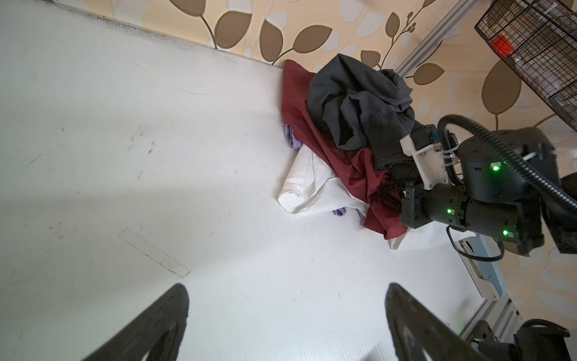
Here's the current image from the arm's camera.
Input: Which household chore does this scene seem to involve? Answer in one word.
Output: Laundry
Input: Distance of the cloth at 298,97 from the lens (cm)?
Output: Roughly 47.2 centimeters
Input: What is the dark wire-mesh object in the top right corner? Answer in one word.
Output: Basket
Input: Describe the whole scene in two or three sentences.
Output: A pile of dark grey, dark red and white fabric lies on a scuffed white surface. A black robotic arm with small green lights reaches in from the right beside the pile, and two dark gripper fingers show at the bottom edge. Behind the surface is a cream backdrop with a brown leaf pattern, and a wire basket is at the top right.
Input: i need the depth for point 96,112
[cm]
Output: Roughly 27.7 centimeters
